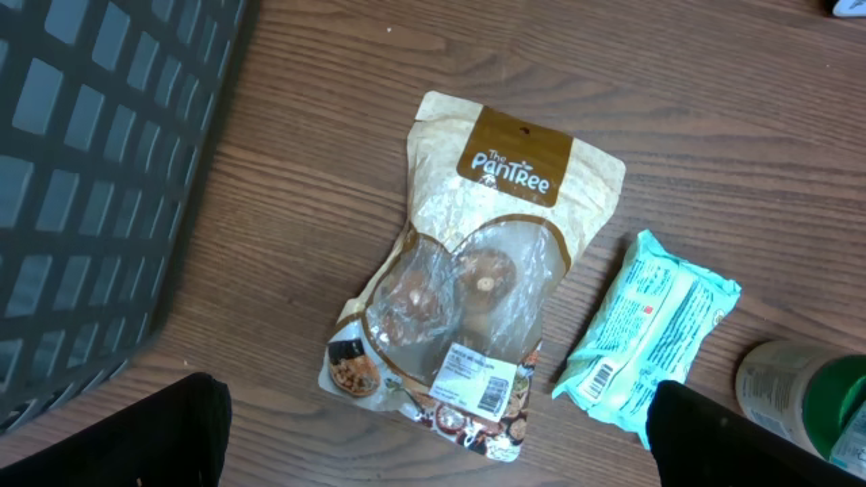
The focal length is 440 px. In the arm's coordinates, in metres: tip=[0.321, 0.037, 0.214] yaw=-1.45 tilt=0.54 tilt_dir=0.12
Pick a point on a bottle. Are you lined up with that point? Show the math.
Bottle: at (801, 380)
Spot straight below the gripper: (433, 321)
Gap right in the image ≈ 0.217 m
Gap up in the image ≈ -0.031 m
Image right, in the arm's axes = (cos(yaw), sin(yaw)) = (cos(-1.45), sin(-1.45)) = (0.121, -0.993)
Image up, in the arm's axes = (-sin(yaw), cos(yaw)) = (0.993, 0.121)
Move = gap right × image right + gap up × image up = 0.217 × (0.121, -0.993) + (-0.031) × (0.993, 0.121) = (-0.005, -0.219) m
Target = tip + move = (0.321, 0.037) + (-0.005, -0.219) = (0.316, -0.182) m
Length of the move = √((-0.005)² + (-0.219)²) = 0.219 m
Lined up (within 0.02 m)? 0.219 ≥ 0.02, so no
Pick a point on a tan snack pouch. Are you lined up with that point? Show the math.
Tan snack pouch: at (430, 353)
Spot straight below the gripper: (433, 321)
Gap right in the image ≈ -0.002 m
Gap up in the image ≈ -0.021 m
Image right, in the arm's axes = (cos(yaw), sin(yaw)) = (cos(-1.45), sin(-1.45)) = (0.121, -0.993)
Image up, in the arm's axes = (-sin(yaw), cos(yaw)) = (0.993, 0.121)
Move = gap right × image right + gap up × image up = -0.002 × (0.121, -0.993) + (-0.021) × (0.993, 0.121) = (-0.021, -0.001) m
Target = tip + move = (0.321, 0.037) + (-0.021, -0.001) = (0.300, 0.036) m
Length of the move = √((-0.021)² + (-0.001)²) = 0.021 m
Lined up (within 0.02 m)? 0.021 ≥ 0.02, so no
